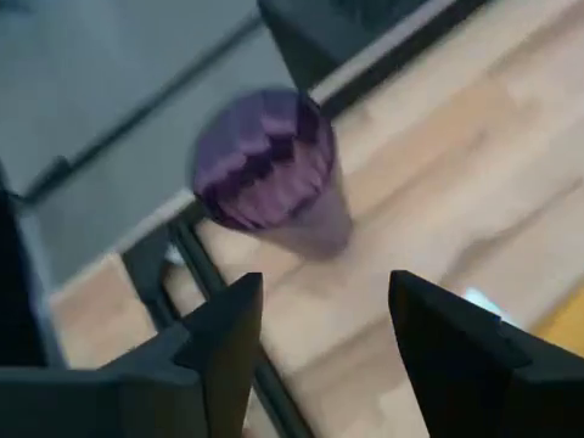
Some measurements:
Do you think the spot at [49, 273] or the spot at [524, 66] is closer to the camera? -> the spot at [524, 66]
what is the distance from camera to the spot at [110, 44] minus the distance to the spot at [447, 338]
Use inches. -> approx. 64.7 inches
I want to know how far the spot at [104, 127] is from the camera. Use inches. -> approx. 62.8 inches
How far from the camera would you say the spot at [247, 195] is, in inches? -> approx. 8.7 inches
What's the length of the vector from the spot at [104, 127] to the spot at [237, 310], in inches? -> approx. 68.3 inches
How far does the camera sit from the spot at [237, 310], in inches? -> approx. 3.1 inches
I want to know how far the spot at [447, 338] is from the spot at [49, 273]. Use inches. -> approx. 65.9 inches
